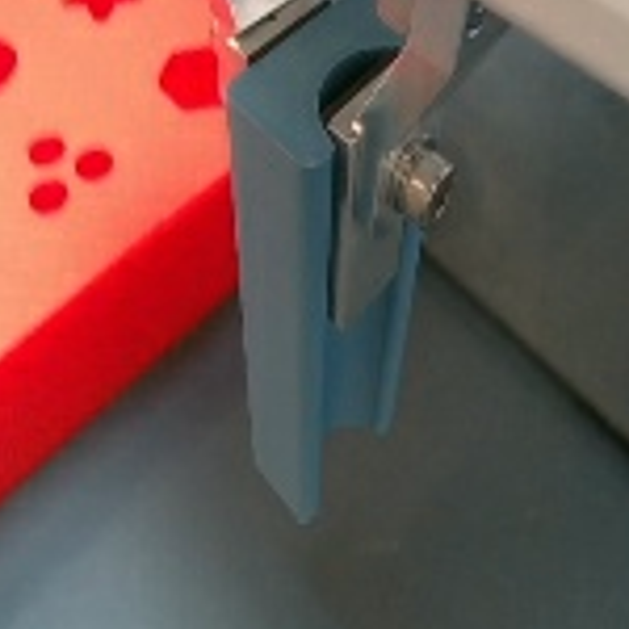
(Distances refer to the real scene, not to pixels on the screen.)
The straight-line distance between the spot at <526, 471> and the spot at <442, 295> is 71 millimeters.
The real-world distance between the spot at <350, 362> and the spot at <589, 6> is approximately 114 millimeters.
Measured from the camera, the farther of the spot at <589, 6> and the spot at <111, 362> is the spot at <111, 362>.
